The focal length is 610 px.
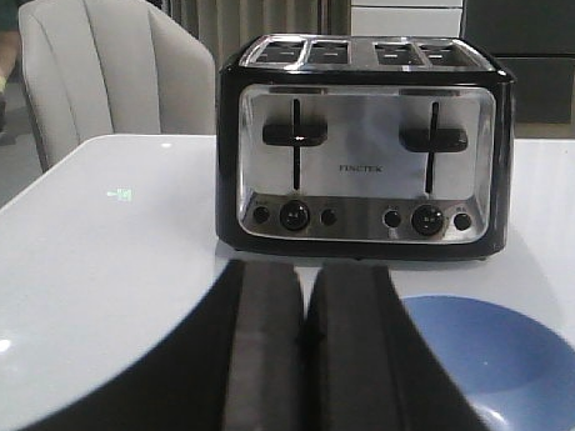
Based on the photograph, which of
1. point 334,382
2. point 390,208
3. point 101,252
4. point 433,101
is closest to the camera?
point 334,382

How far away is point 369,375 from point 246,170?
0.453m

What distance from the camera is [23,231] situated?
0.629 metres

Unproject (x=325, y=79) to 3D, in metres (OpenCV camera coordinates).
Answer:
(0.032, -0.114, 0.505)

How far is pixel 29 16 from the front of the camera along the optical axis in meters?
1.390

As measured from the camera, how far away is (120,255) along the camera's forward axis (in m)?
0.579

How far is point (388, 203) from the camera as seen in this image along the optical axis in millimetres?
535

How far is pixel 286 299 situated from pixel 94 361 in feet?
1.200

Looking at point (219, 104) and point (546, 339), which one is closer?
point (546, 339)

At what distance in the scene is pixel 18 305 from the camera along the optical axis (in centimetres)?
50.3

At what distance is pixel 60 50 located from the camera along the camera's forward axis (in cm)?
143.7

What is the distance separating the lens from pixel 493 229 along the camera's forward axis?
0.531 metres

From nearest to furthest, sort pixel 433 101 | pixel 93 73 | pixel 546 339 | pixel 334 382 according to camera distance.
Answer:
pixel 334 382, pixel 546 339, pixel 433 101, pixel 93 73

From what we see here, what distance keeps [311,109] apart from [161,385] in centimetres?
44.9

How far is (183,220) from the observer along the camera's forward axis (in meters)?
0.652

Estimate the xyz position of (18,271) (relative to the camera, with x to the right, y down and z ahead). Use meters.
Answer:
(-0.235, 0.048, 0.553)

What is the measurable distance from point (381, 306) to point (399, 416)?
0.027m

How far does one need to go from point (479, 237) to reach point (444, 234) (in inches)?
1.20

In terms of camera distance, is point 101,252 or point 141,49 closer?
point 101,252

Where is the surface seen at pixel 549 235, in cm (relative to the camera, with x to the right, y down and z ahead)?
(26.3, 2.0, 61.3)

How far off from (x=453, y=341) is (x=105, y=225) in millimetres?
387

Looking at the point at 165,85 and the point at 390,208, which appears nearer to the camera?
the point at 390,208

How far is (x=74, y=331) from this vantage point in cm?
46.7
